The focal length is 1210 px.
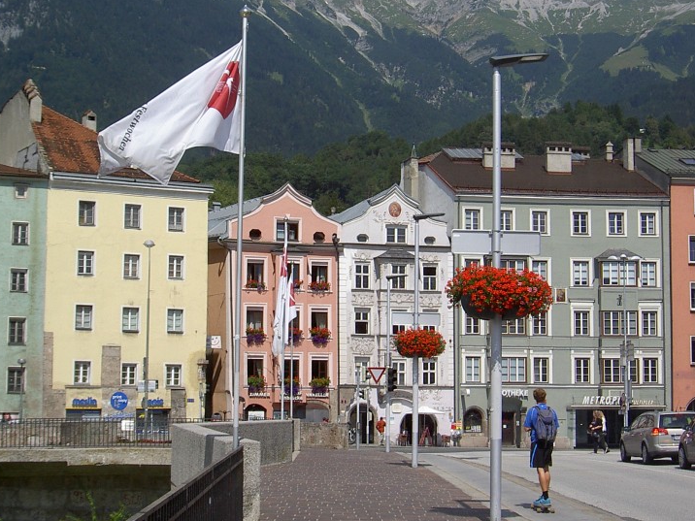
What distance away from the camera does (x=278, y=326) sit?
53.1 metres

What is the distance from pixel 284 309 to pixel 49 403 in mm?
17555

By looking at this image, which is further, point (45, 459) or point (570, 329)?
point (570, 329)

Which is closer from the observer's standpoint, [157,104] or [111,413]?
[157,104]

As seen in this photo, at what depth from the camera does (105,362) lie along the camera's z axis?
65153mm

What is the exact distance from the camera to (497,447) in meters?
16.4

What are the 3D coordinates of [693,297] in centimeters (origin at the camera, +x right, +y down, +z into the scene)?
(2126, 226, 7479)

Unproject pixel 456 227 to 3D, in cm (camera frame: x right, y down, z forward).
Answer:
(643, -195, 7154)

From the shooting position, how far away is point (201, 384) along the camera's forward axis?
67.8 meters

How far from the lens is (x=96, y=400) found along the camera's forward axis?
64301 mm

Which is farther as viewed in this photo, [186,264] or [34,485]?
[186,264]

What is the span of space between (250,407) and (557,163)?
25.1 meters

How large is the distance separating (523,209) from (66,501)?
39696 mm

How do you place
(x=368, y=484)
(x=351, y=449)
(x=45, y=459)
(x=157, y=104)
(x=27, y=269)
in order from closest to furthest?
(x=157, y=104) < (x=368, y=484) < (x=45, y=459) < (x=351, y=449) < (x=27, y=269)

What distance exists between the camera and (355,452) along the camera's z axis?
4554cm

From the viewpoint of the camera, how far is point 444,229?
7372 centimetres

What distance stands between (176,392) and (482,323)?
65.0 feet

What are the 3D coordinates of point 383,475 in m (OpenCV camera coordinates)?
(0.84, 4.95, 27.95)

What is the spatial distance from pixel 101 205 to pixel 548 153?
28861 millimetres

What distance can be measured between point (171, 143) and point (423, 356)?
17749 millimetres

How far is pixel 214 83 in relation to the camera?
20.2 metres

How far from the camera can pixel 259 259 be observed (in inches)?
2831

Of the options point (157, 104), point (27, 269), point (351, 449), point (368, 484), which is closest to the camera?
point (157, 104)
